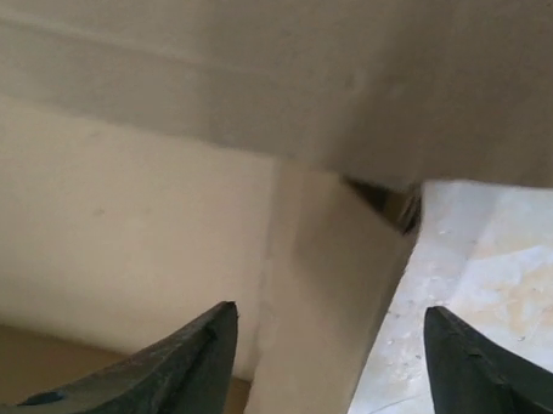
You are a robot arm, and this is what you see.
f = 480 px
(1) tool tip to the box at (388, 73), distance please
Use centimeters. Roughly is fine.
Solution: 8 cm
